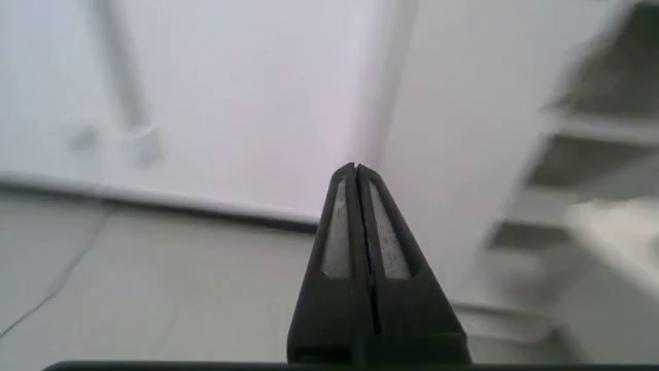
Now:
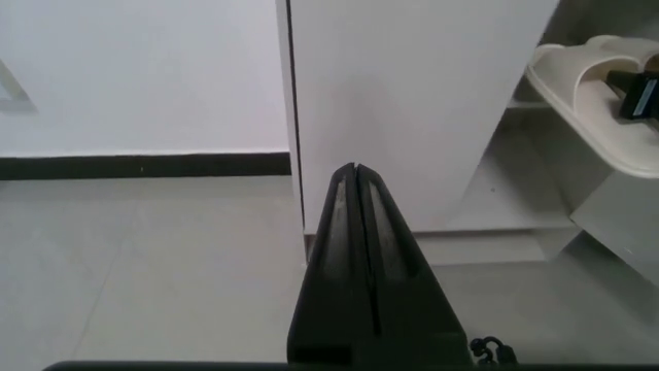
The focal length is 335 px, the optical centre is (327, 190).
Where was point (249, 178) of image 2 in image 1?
[299, 235]
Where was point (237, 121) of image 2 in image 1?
[299, 192]
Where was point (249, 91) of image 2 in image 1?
[314, 173]
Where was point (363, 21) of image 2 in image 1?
[413, 167]
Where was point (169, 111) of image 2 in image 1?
[252, 180]
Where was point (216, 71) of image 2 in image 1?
[294, 158]
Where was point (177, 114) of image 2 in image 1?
[257, 183]
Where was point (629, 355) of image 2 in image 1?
out of view
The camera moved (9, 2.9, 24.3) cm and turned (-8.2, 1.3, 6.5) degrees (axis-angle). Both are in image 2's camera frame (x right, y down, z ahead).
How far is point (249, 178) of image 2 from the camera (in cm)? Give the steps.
Match in image 1: (299, 235)
Lens distortion: small
With the camera's turn undone = (299, 235) rotated by (8.2, -1.3, -6.5) degrees = (294, 190)
Parallax in x = 294 - 249 = 45 px
Pixels from centre = 294 - 327 = -33 px
Depth = (focal length × move right - pixels from centre × move ahead) / parallax = (335 × 9 - (-33) × 24.3) / 45 = (3015 - (-801.9)) / 45 = 3816.9 / 45 = 84.8 cm
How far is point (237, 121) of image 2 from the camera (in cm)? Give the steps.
Match in image 1: (299, 192)
Lens distortion: small
With the camera's turn undone = (299, 192) rotated by (8.2, -1.3, -6.5) degrees = (289, 147)
Parallax in x = 289 - 237 = 52 px
Pixels from centre = 289 - 327 = -38 px
Depth = (focal length × move right - pixels from centre × move ahead) / parallax = (335 × 9 - (-38) × 24.3) / 52 = (3015 - (-923.4)) / 52 = 3938.4 / 52 = 75.7 cm
